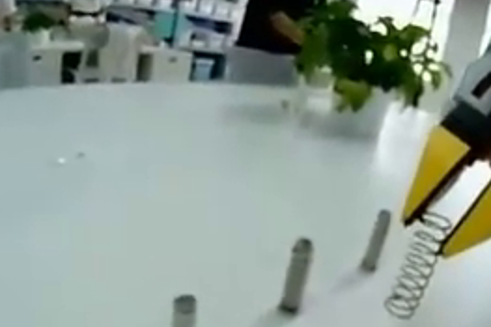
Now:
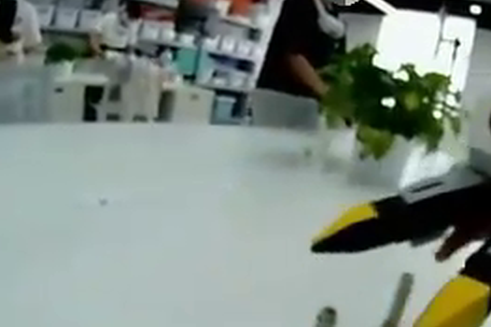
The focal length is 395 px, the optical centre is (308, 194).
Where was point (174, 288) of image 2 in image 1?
[151, 232]
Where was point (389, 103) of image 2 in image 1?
[366, 56]
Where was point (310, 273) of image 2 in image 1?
[287, 217]
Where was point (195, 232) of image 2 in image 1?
[172, 180]
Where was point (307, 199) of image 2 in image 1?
[285, 148]
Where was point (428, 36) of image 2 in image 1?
out of view
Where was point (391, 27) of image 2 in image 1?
out of view
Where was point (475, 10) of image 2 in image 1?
out of view
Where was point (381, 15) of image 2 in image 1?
out of view
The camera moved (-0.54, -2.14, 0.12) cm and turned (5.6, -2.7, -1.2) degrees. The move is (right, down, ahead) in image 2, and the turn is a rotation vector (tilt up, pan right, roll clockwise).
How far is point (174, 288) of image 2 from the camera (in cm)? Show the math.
Match in image 1: (151, 232)
Lens distortion: too large to triangulate
Estimated depth: about 34.4 cm
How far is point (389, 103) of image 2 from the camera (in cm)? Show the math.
Match in image 1: (366, 56)
Lens distortion: too large to triangulate
Estimated depth: about 87.6 cm
